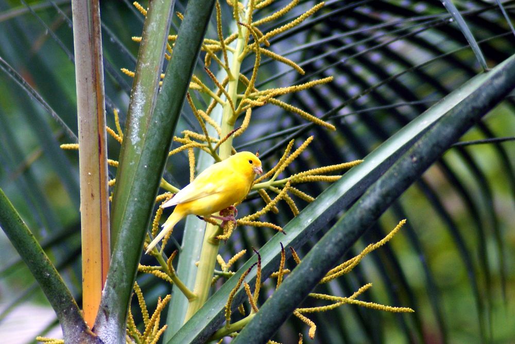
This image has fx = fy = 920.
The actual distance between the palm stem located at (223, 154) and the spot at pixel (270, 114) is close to 0.185m.
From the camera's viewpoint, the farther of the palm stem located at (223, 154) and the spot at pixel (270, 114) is the spot at pixel (270, 114).
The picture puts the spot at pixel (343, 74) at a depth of 0.967m.
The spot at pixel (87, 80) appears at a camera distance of 0.707m.
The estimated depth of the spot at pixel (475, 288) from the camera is 0.844m.
